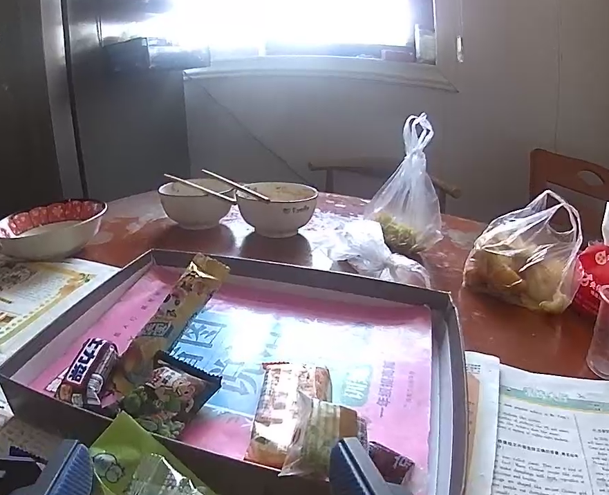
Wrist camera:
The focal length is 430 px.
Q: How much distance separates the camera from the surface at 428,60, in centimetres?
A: 127.2 centimetres, roughly.
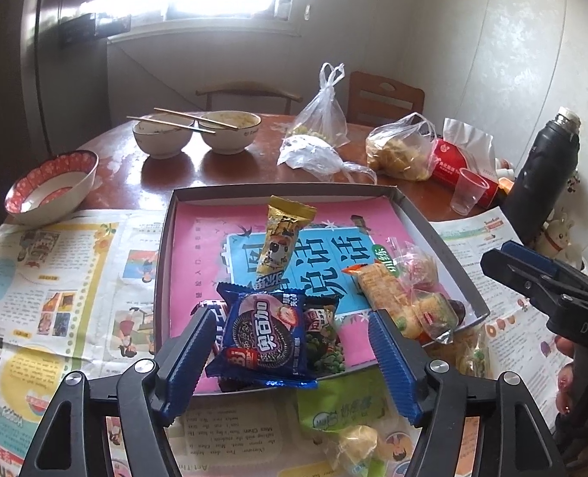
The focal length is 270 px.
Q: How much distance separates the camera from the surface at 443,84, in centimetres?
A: 95.8 centimetres, roughly.
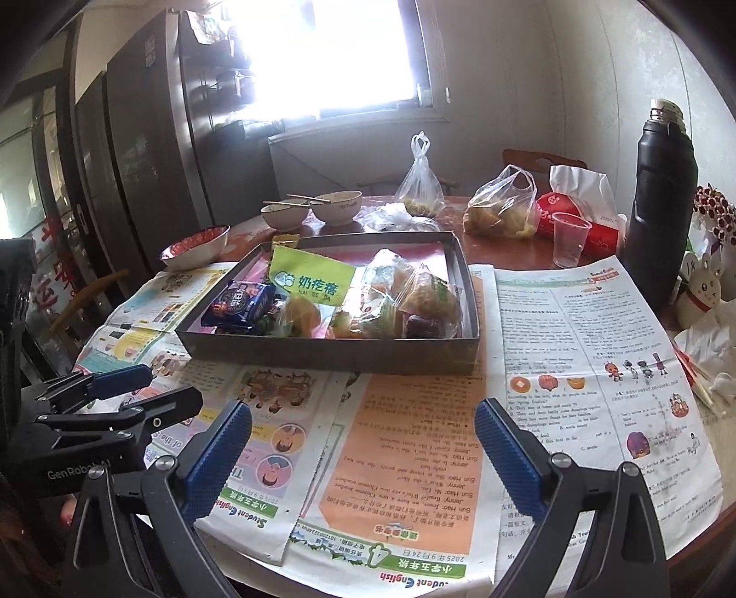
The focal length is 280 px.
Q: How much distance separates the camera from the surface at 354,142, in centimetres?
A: 119.7 centimetres, roughly.
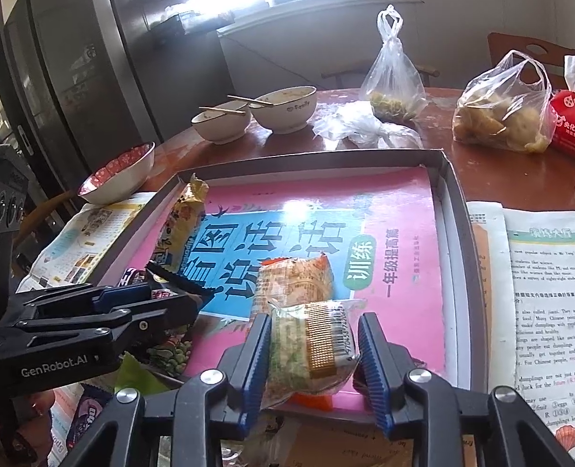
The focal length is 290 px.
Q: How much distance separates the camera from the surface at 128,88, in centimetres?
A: 76.4 centimetres, roughly.
